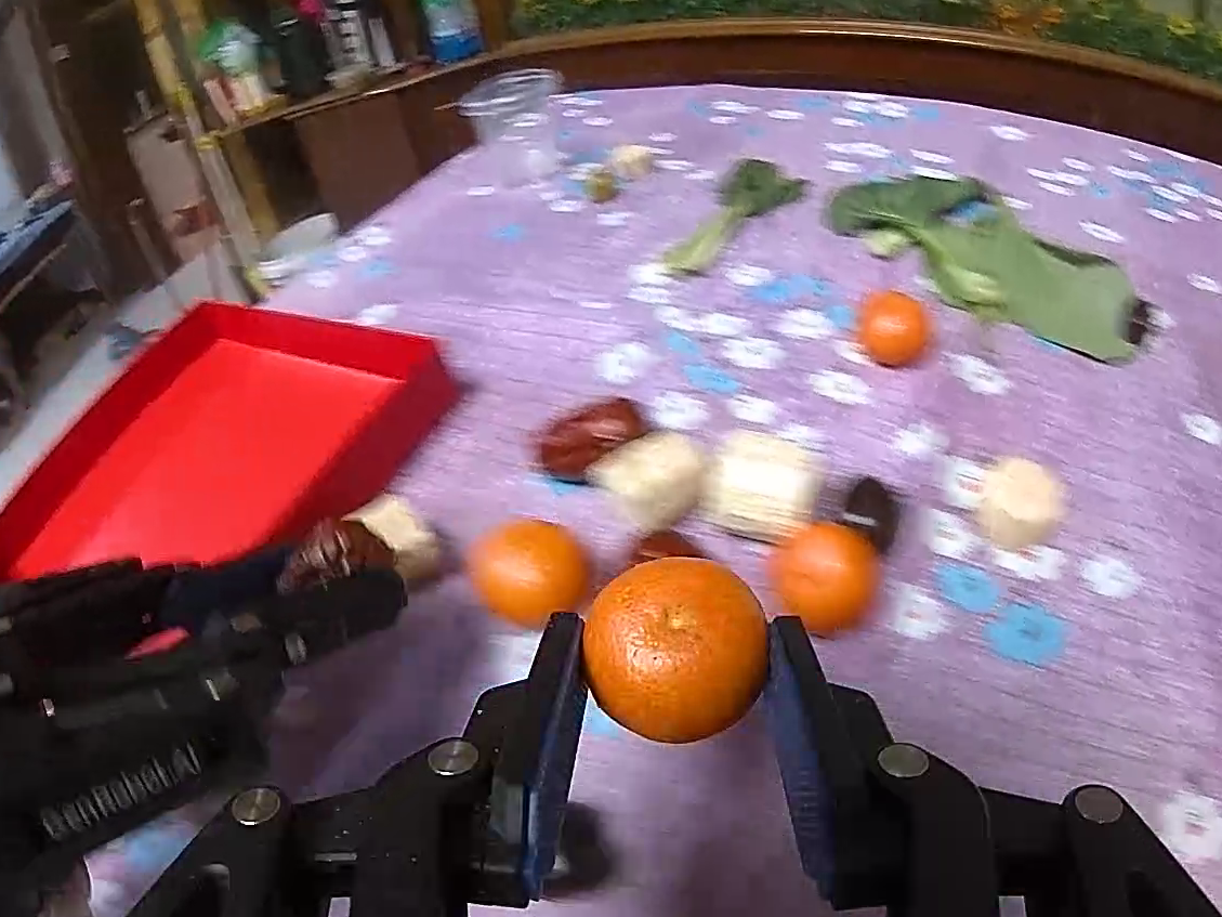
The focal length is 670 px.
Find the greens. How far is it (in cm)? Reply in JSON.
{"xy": [994, 254], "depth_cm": 30.9}
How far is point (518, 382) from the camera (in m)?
0.310
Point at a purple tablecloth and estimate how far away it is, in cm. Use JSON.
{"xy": [1167, 384], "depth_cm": 25.2}
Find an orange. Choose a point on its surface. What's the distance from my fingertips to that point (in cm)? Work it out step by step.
Where the fingertips would meet: at (672, 643), depth: about 12.9 cm
Orange: at (677, 650), depth: about 10.5 cm
Ahead = object depth - fingertip depth = 10.5 - 12.9 = -2.4 cm
Right of the fingertips: about 0.0 cm
Down from the fingertips: about -0.6 cm
Total distance = sqrt(ahead^2 + right^2 + down^2) = sqrt((-2.4)^2 + 0.0^2 + (-0.6)^2) = 2.5 cm
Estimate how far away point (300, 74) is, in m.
1.299
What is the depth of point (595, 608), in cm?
11.6
